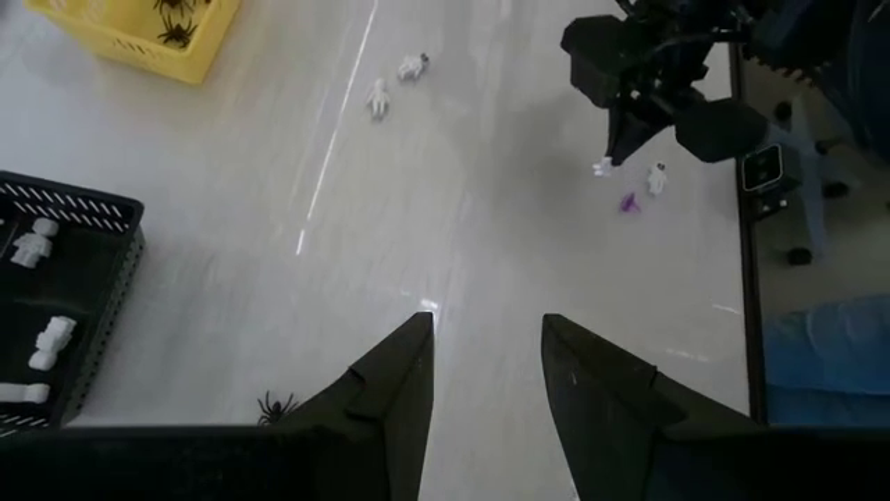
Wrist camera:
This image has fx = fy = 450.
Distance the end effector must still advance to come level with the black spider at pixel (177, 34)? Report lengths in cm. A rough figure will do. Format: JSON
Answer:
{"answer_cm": 33}
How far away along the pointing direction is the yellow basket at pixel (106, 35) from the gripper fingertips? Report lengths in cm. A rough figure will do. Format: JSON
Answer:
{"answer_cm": 26}
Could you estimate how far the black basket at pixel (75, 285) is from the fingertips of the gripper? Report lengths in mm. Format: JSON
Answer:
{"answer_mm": 339}
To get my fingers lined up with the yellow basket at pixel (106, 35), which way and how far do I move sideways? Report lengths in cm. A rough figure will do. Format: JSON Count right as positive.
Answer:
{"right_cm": -26}
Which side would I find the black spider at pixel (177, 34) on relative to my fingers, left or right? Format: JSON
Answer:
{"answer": "left"}
